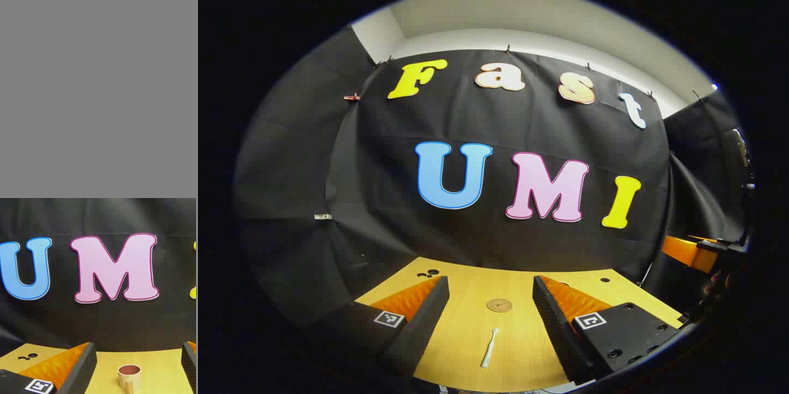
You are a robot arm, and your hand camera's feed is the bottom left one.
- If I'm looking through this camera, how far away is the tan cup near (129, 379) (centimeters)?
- 47.4 cm
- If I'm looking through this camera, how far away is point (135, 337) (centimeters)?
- 77.8 cm
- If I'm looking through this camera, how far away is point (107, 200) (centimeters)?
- 61.8 cm
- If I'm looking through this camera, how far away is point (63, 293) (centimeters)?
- 76.9 cm
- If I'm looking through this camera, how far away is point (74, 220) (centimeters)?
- 66.8 cm
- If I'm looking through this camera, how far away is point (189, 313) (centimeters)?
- 68.9 cm
